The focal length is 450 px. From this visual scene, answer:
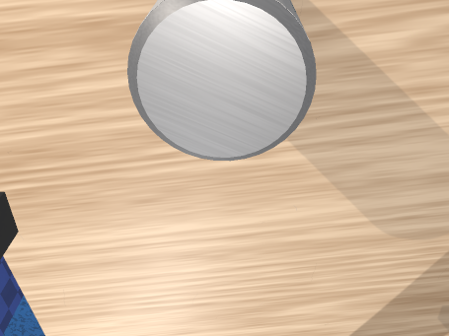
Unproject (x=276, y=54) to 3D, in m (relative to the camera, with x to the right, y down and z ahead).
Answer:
(0.017, -0.038, 0.147)

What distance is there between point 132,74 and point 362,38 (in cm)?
16.6

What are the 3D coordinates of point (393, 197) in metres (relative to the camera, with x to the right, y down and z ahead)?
(0.126, 0.022, 0.328)

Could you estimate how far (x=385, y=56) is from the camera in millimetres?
269

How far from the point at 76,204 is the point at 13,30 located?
0.421 feet

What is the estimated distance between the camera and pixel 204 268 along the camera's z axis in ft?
1.22

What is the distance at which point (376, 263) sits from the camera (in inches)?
14.34

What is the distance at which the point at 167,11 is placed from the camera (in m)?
0.14

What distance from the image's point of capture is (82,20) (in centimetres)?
26.3

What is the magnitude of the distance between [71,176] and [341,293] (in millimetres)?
238

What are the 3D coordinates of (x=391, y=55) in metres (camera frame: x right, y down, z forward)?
(0.103, -0.070, 0.269)

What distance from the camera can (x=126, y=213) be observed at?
0.34 m

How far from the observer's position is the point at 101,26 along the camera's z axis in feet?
0.87

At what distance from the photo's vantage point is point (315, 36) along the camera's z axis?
0.26 metres

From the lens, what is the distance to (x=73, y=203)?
33.7cm

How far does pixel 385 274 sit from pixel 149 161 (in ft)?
0.71
